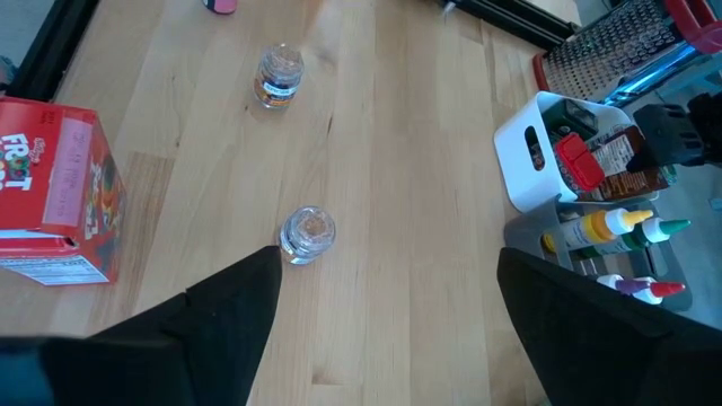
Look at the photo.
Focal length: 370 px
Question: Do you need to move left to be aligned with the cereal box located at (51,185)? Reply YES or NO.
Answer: YES

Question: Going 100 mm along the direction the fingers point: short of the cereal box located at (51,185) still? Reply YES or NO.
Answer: NO

